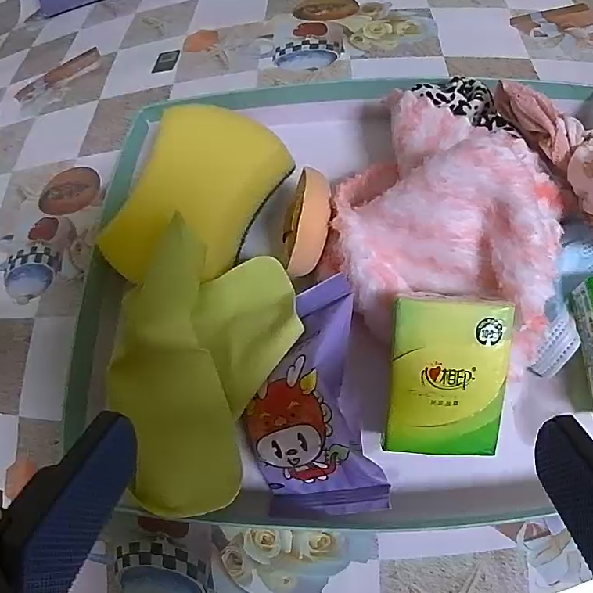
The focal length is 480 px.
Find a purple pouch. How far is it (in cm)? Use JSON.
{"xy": [303, 420], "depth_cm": 17.4}
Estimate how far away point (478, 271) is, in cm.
20.2
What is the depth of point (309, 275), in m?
0.226
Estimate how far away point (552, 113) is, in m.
0.200
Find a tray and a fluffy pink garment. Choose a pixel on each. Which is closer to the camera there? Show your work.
Tray: at (333, 127), depth ~ 28.8 cm
Fluffy pink garment: at (464, 215), depth ~ 19.0 cm
Depths: 19.0 < 28.8
Answer: fluffy pink garment
